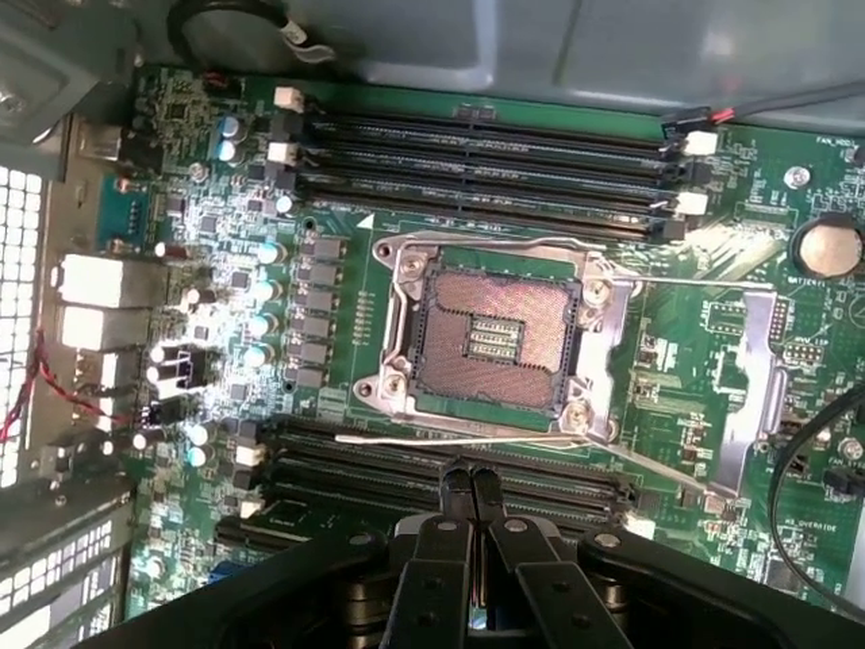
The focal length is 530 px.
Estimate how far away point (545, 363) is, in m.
0.202
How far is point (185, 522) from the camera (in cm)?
22.7
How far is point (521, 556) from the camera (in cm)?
9.7
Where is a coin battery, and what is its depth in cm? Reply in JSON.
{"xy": [826, 248], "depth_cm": 18.5}
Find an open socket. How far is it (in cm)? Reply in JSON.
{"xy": [495, 333], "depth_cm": 20.5}
